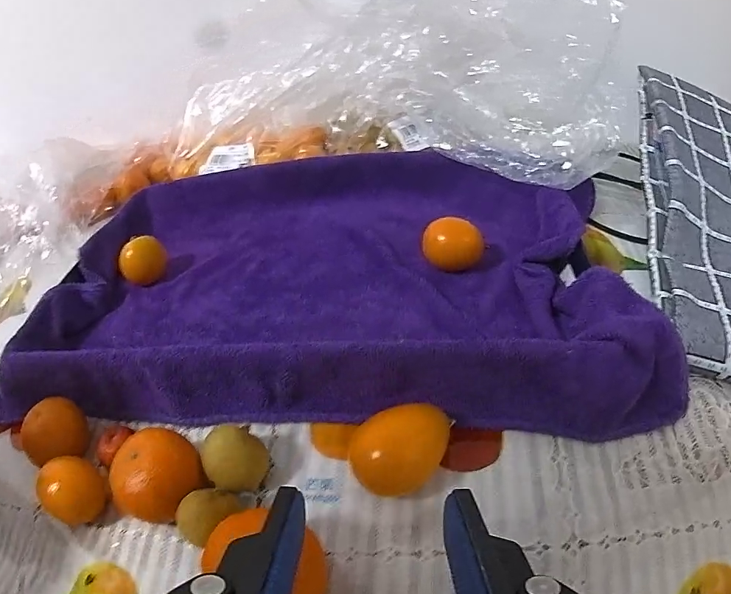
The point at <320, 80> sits 16.3 in from the camera.
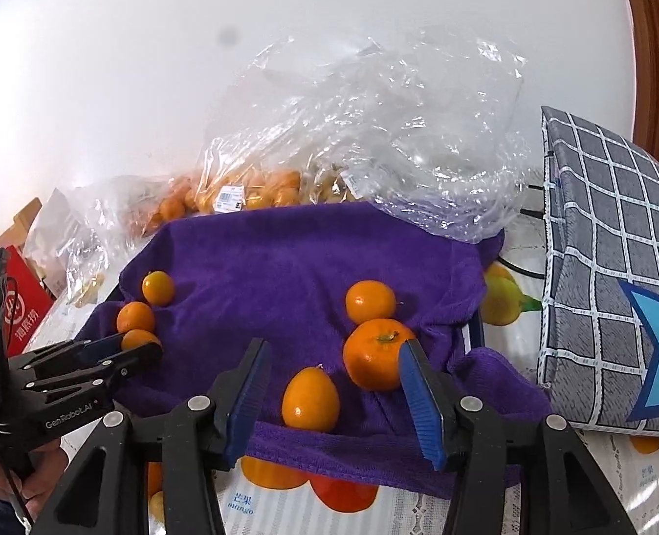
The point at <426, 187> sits 9.9 in from the camera.
